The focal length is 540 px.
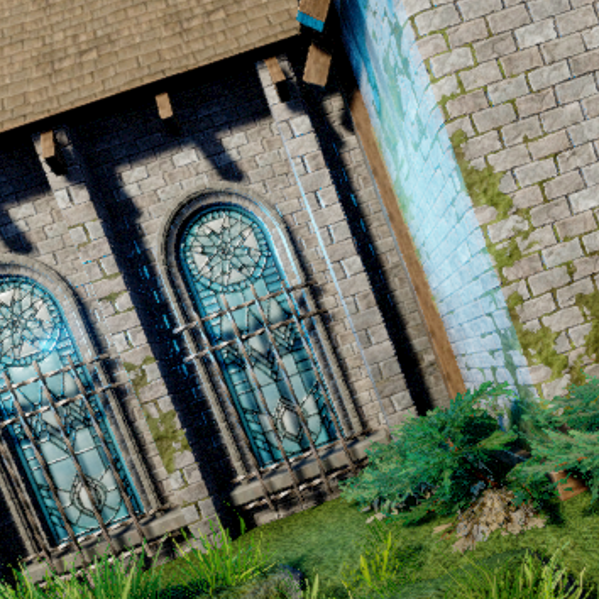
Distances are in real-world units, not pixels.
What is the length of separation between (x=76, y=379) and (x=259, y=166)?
12.5ft

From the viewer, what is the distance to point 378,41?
245 inches

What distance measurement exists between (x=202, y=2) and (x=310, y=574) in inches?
314

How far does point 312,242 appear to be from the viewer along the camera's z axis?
7.98 metres

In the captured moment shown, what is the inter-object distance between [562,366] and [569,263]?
3.08ft

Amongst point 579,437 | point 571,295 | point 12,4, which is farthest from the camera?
point 12,4

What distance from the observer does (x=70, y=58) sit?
870 centimetres

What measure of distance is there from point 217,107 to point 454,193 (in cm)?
431

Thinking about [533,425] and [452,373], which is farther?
[452,373]

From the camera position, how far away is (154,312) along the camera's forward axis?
8.00 metres

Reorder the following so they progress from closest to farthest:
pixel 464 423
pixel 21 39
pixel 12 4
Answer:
pixel 464 423
pixel 21 39
pixel 12 4

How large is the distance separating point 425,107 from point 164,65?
4.16 metres

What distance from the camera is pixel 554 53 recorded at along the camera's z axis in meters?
4.98

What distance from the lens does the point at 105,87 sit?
8043 millimetres

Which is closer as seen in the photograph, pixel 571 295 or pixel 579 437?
pixel 579 437

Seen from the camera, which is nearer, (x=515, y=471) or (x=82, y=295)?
(x=515, y=471)

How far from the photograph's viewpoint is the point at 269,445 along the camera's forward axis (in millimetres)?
7722

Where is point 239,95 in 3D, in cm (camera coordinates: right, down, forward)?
(-73, -272, 831)

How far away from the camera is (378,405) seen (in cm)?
761

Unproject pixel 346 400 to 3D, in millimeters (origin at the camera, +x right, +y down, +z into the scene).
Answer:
(680, 1448, 7537)

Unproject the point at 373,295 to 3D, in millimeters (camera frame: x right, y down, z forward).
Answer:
(1032, -23, 7388)

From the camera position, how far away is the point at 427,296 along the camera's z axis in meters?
7.50

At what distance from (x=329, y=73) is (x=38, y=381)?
5732mm
